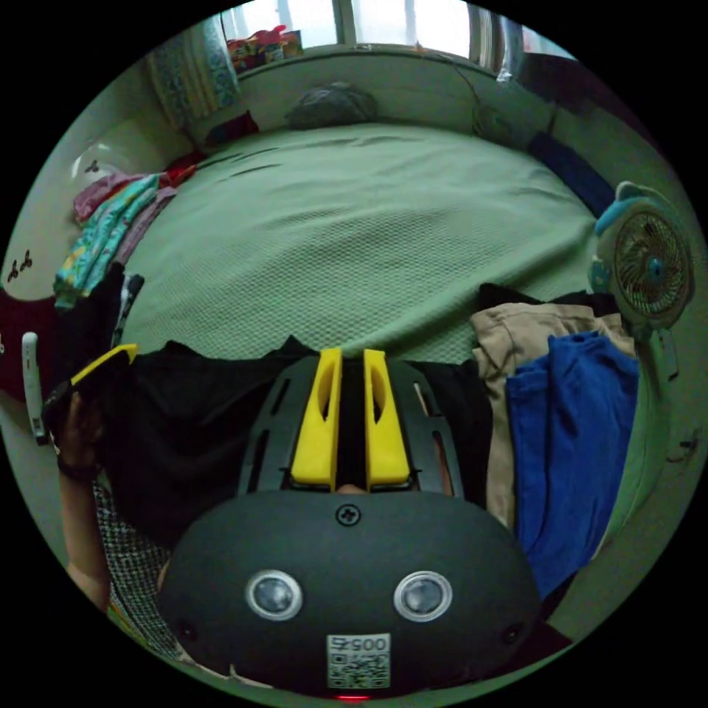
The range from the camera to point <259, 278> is 29.0 centimetres.
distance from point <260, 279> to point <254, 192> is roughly 34.5 centimetres
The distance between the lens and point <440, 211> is 31.3 centimetres.
